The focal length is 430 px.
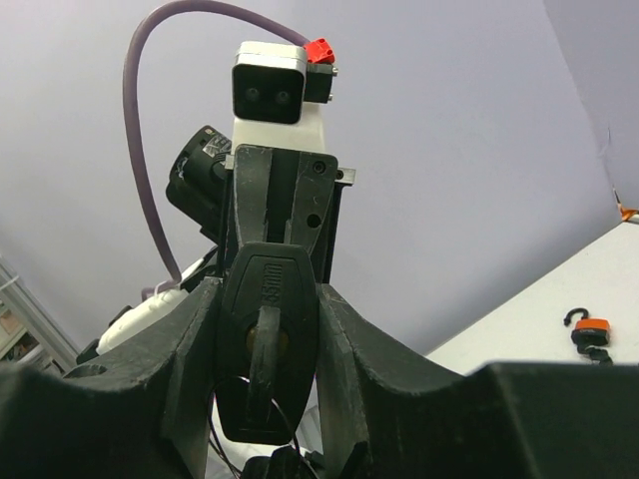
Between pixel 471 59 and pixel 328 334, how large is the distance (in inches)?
31.56

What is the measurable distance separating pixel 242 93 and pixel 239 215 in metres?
0.073

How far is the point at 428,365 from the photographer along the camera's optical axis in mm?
82

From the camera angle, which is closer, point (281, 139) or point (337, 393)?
point (337, 393)

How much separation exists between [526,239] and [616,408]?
0.958 meters

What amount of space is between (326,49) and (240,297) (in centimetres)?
18.8

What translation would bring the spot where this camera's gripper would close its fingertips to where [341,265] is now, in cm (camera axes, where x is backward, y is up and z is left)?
(-65.8, -3.1, -5.7)

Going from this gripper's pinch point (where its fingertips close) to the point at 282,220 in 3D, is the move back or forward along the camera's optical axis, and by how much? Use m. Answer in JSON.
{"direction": "forward", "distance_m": 0.091}

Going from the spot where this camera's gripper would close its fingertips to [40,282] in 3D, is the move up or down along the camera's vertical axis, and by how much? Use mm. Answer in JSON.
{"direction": "down", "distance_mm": 52}

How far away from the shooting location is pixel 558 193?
2.971ft

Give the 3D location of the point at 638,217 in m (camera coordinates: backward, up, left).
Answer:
(-0.907, 0.044, -0.620)

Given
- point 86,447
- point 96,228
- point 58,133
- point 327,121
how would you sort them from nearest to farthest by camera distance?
point 86,447, point 58,133, point 96,228, point 327,121

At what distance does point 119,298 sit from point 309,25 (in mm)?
542

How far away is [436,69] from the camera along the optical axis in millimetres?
772

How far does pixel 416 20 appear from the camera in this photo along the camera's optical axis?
0.741 m

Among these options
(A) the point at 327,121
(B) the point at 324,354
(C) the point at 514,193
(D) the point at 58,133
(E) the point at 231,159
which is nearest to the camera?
(B) the point at 324,354

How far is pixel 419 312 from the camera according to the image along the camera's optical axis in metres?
0.878

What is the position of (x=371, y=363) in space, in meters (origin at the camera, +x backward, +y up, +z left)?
(-0.080, -0.023, -0.009)

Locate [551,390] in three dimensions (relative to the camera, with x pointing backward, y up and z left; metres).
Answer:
(-0.035, -0.011, -0.017)

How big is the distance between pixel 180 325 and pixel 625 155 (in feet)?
3.240

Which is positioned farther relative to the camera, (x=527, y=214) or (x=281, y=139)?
(x=527, y=214)

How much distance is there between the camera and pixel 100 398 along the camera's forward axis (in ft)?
0.146

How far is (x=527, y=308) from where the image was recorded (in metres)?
0.829

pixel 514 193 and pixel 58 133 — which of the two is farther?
pixel 514 193

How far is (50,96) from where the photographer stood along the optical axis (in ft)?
1.953

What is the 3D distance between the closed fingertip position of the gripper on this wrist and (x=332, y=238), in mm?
131

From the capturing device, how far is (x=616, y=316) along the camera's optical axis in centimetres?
71.9
